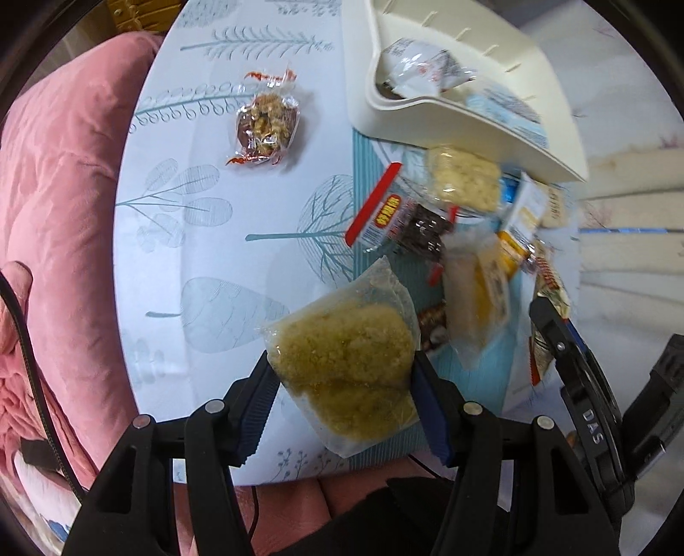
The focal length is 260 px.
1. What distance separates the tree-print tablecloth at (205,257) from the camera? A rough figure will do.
around 18 cm
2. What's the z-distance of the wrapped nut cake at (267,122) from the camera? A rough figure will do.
around 16 cm
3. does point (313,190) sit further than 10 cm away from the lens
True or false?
true
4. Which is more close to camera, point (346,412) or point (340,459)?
point (346,412)
